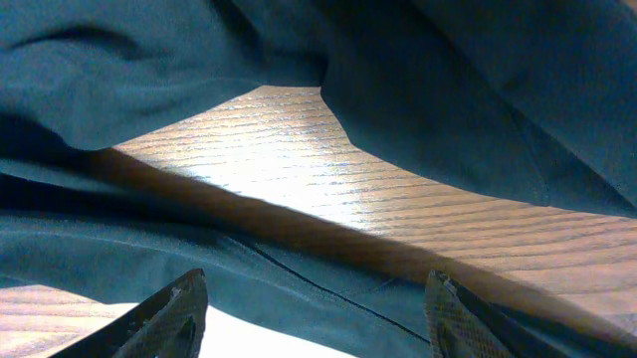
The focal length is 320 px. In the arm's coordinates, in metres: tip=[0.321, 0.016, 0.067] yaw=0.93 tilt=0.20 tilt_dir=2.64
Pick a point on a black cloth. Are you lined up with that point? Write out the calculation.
Black cloth: at (479, 89)
Going straight down, the gripper lands at: (320, 208)
Offset right in the image ≈ 0.073 m
Offset up in the image ≈ 0.062 m
Image right, in the arm's axes = (cos(yaw), sin(yaw)) = (cos(0.93), sin(0.93)) = (0.598, 0.802)
Image up, in the arm's axes = (-sin(yaw), cos(yaw)) = (-0.802, 0.598)
Move = offset right × image right + offset up × image up = 0.073 × (0.598, 0.802) + 0.062 × (-0.802, 0.598) = (-0.006, 0.096) m
Target = tip + move = (0.321, 0.016) + (-0.006, 0.096) = (0.315, 0.112) m
Distance to move = √((-0.006)² + 0.096²) = 0.096 m
Lined up (within 0.02 m)? 0.096 ≥ 0.02, so no
